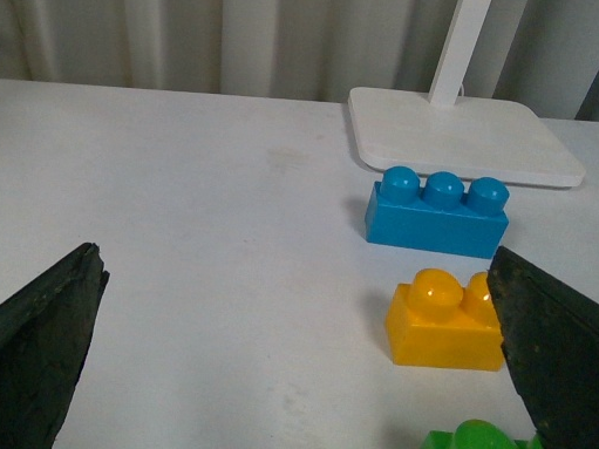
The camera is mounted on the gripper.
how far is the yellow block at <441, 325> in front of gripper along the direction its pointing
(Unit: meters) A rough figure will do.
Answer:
0.10
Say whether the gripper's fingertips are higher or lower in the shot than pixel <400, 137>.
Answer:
lower
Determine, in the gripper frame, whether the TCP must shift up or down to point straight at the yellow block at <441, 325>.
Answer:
down
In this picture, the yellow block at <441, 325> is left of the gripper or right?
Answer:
right
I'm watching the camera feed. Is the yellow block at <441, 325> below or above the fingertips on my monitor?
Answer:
below
